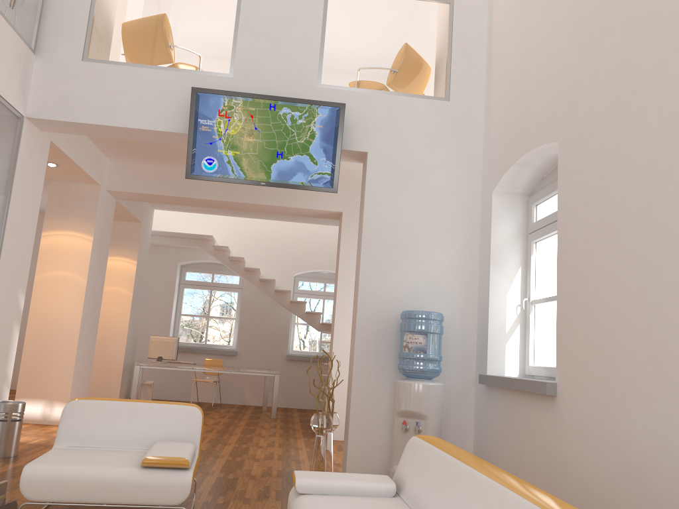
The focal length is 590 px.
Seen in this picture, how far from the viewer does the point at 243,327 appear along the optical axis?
11.5 m

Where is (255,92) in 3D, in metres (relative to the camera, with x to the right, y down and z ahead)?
(-0.80, -1.54, 5.59)

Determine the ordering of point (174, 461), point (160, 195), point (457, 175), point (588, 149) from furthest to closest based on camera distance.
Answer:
point (160, 195), point (457, 175), point (588, 149), point (174, 461)

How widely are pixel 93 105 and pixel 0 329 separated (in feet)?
7.16

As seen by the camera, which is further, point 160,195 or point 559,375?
point 160,195

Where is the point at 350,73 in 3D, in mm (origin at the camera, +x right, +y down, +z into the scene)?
(107, -1767, 5729)

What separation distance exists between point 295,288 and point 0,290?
719 centimetres

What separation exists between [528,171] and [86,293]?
5.47 m

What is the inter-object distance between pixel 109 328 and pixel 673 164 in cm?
864

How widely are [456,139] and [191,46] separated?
270cm

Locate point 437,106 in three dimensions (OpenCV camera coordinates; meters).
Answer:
(0.95, -1.44, 5.73)

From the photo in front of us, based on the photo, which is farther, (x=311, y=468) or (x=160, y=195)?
(x=160, y=195)

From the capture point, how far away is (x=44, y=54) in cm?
546

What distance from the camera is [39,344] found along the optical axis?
7170mm

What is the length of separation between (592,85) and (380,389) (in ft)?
9.89

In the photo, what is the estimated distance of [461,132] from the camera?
571cm

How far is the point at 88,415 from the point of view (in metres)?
3.88

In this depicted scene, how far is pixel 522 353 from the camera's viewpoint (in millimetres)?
5101

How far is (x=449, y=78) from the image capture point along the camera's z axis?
19.0 ft

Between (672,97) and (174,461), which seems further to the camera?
(174,461)

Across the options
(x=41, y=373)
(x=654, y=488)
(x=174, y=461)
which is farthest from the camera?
(x=41, y=373)

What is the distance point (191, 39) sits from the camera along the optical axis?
564 cm

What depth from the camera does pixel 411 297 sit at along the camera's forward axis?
540 centimetres
